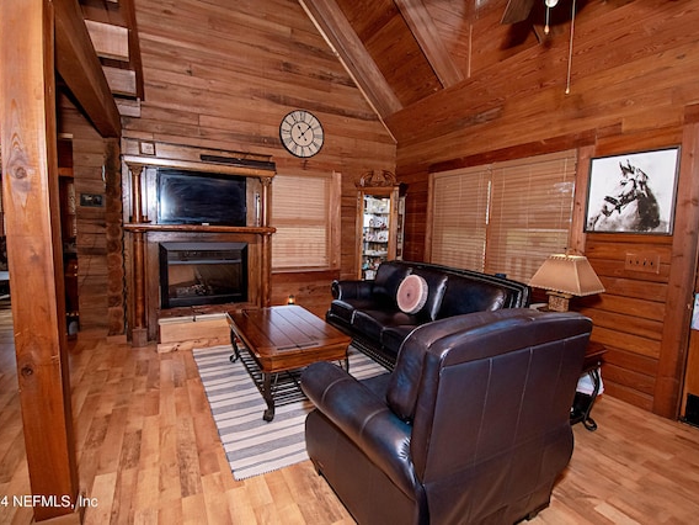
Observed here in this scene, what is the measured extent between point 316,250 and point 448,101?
102 inches

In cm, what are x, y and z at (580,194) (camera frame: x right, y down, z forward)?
(208, -62, 319)

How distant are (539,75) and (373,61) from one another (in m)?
2.20

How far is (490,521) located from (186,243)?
3.91 m

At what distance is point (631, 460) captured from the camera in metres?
2.15

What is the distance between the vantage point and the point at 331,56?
5.03m

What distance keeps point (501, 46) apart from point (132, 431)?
4573 millimetres

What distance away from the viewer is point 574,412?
256 cm

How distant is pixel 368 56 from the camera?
474 centimetres

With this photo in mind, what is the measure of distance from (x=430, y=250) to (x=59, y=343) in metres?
4.24

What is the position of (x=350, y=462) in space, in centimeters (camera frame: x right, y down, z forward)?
(0, 88, 158)

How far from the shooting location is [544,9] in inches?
122

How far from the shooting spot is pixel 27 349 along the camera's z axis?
1468mm

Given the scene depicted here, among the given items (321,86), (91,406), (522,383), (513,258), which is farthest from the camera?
(321,86)

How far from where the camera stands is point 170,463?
6.76ft

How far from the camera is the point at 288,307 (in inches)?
147

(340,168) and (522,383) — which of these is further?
(340,168)

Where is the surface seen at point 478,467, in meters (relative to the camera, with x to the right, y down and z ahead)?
(0.48, 0.77, 1.34)

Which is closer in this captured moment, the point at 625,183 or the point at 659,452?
the point at 659,452

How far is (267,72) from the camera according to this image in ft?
15.4

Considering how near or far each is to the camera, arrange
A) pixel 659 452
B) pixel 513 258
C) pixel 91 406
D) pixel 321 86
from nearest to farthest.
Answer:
pixel 659 452 → pixel 91 406 → pixel 513 258 → pixel 321 86

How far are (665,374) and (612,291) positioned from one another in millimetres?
703

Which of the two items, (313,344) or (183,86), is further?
(183,86)
